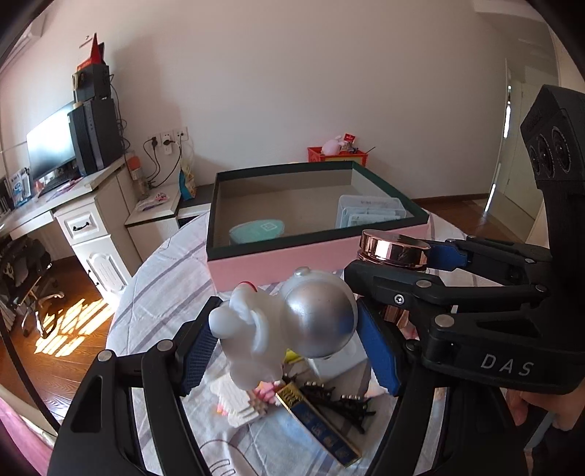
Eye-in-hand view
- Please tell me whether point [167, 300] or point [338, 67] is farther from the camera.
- Point [338, 67].
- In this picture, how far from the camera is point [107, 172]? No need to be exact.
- 785 millimetres.
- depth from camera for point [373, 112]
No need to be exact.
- 1329 millimetres.
